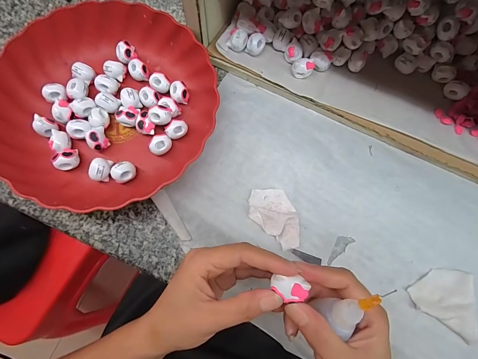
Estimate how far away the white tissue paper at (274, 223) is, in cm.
29.5
